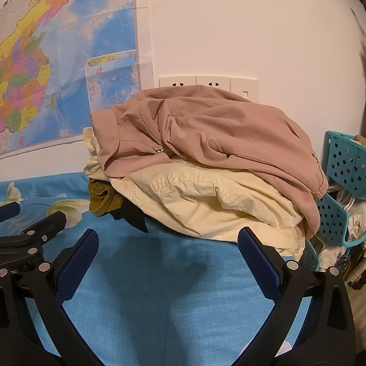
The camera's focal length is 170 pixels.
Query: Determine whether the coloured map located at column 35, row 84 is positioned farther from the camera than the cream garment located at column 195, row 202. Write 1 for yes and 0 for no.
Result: 1
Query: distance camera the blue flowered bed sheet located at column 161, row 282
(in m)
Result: 0.216 meters
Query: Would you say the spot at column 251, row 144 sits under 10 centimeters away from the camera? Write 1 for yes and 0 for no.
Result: 0
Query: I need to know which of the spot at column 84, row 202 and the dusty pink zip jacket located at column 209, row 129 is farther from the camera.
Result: the spot at column 84, row 202
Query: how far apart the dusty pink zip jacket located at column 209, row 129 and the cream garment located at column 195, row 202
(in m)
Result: 0.115 meters
